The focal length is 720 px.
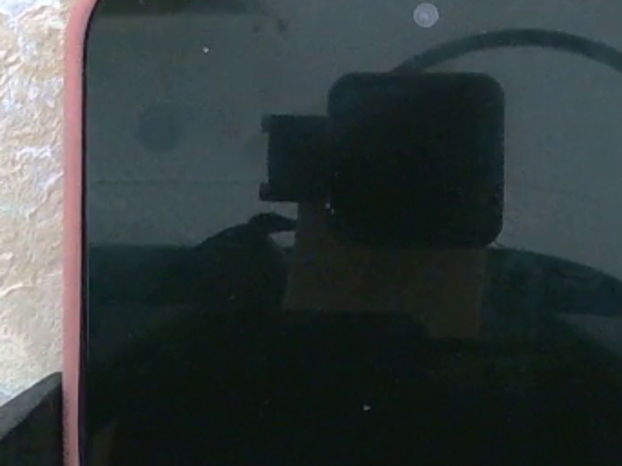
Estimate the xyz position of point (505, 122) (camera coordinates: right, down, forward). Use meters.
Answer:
(0.023, -0.013, 0.084)

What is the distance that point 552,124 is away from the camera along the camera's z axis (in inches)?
3.30

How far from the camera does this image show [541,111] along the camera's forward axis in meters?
0.084

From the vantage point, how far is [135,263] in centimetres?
9.0

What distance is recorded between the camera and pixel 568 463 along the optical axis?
3.41 inches

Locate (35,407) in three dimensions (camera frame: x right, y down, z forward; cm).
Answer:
(-3.2, 2.0, 8.6)

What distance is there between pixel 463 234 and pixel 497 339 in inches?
0.52

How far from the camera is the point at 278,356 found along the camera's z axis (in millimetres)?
89

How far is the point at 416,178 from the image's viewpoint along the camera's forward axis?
0.086 metres

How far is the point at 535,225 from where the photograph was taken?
85 millimetres

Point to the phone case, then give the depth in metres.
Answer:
(73, 216), 0.091 metres

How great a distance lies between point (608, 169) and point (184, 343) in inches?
2.20

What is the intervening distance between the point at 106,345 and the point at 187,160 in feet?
0.082

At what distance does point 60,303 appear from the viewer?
10.1 cm

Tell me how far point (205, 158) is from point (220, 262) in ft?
0.042
